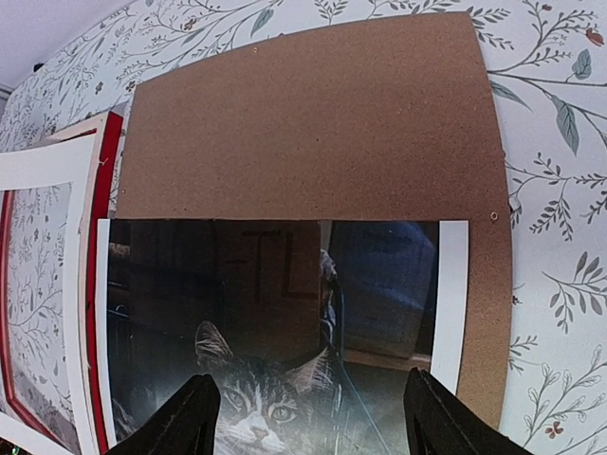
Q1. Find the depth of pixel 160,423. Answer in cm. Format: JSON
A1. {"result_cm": 6.3}

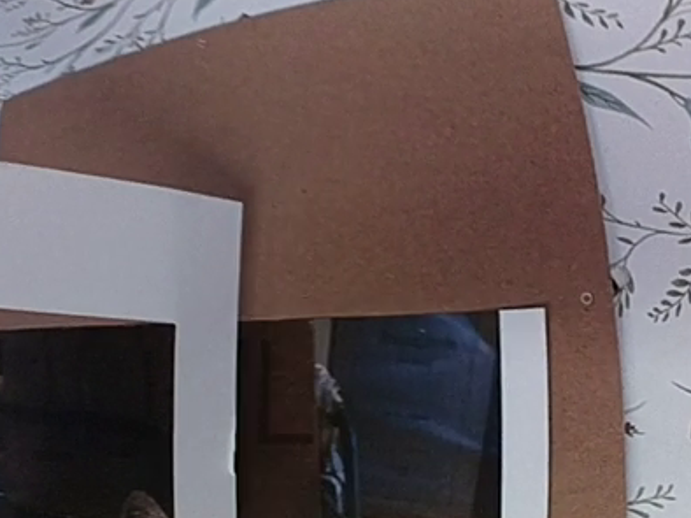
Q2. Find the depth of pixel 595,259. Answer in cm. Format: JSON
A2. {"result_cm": 20.0}

